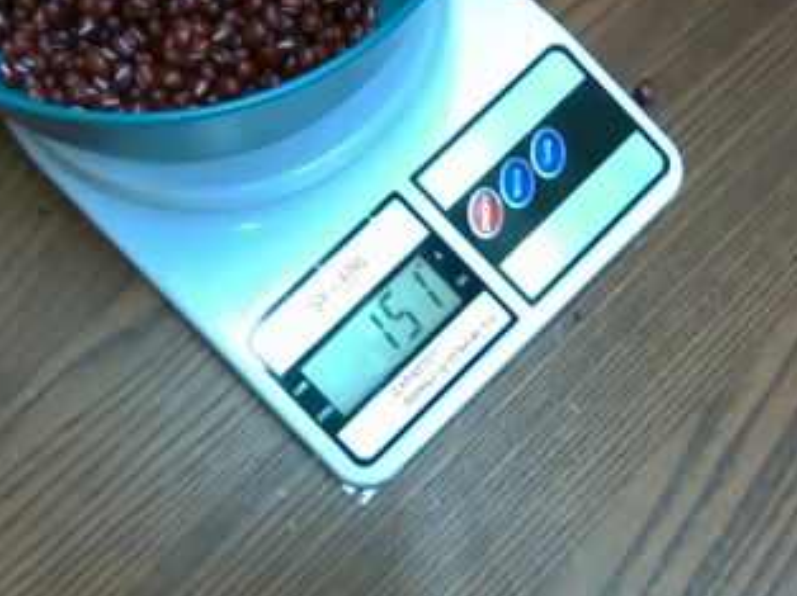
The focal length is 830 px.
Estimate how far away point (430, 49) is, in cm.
25.4
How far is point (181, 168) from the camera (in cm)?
23.7
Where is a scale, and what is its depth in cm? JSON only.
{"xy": [369, 252], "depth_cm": 25.5}
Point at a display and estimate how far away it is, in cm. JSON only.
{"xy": [392, 323], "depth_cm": 25.4}
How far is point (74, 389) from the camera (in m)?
0.27
